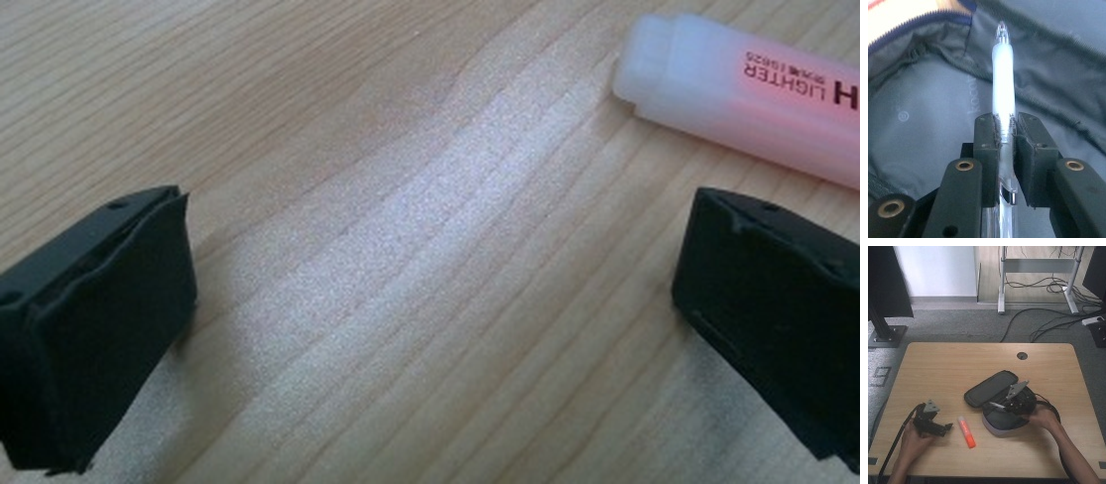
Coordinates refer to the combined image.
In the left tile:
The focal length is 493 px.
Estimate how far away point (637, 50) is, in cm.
10.6
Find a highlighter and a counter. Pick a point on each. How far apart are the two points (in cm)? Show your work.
Highlighter: at (759, 86), depth ≈ 9.9 cm
Counter: at (377, 168), depth ≈ 10.6 cm
Offset across the image ≈ 8.0 cm
Depth offset = 10.6 − 9.9 = 0.7 cm
Distance = √(offset across the image² + depth offset²) = √(8.0² + 0.7²) = 8.0 cm
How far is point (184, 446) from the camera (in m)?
0.09
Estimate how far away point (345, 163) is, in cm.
10.7
